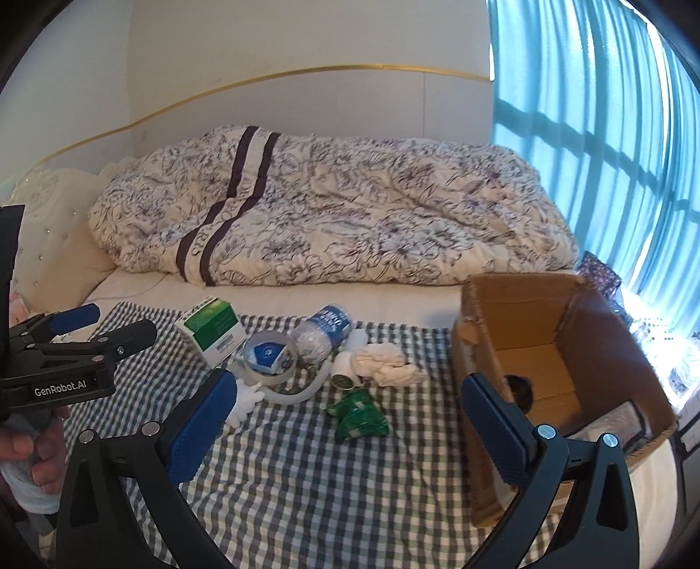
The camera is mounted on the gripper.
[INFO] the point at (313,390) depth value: 344 mm
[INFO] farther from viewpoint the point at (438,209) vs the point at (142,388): the point at (438,209)
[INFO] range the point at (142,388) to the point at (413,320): 491 mm
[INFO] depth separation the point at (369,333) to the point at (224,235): 201 mm
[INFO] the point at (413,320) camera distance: 465 mm
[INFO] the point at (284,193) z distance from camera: 800 mm
